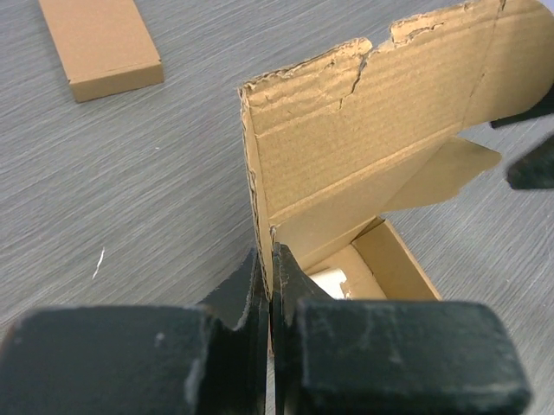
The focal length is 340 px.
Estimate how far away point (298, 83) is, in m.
0.099
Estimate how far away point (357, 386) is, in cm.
2.9
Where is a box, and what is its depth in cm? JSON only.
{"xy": [105, 45], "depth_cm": 31.3}
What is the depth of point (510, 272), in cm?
32.5
